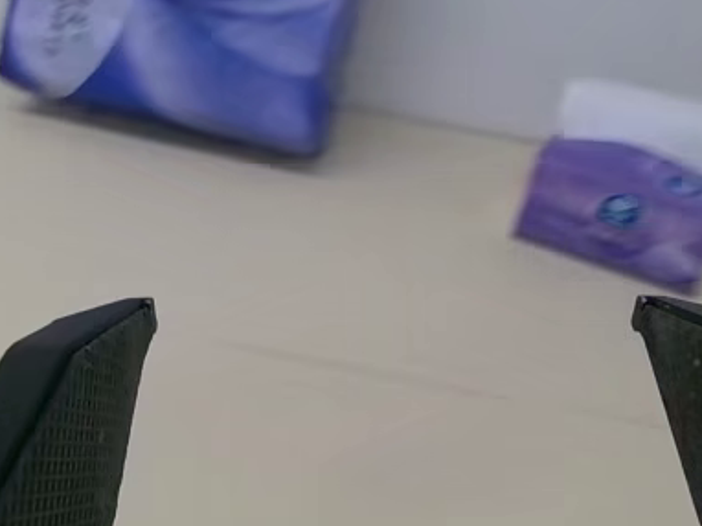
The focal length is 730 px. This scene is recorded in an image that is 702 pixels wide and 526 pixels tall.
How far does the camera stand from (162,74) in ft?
1.683

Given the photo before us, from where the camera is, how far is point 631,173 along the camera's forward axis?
0.460 metres

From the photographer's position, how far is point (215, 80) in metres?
0.511

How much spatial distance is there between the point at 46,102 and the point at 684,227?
47.2 cm

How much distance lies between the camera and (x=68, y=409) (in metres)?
0.072

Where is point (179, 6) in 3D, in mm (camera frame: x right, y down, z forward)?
(-121, -181, 503)

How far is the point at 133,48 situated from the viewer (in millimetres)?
511

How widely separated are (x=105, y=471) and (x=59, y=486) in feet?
0.048

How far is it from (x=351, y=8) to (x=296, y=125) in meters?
0.096

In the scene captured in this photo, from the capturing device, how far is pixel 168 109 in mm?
517

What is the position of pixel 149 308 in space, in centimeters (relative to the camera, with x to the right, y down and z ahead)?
(-2.9, 0.6, 10.3)

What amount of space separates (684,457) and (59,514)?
2.96 inches

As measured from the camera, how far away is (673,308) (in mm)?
97

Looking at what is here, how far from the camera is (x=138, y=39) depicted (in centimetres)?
51.1

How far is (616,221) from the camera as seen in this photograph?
0.465 meters

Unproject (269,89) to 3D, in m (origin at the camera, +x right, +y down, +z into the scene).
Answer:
(-0.058, -0.123, 0.510)

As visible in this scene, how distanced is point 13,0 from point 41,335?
0.514 meters

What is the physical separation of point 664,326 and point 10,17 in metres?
0.535
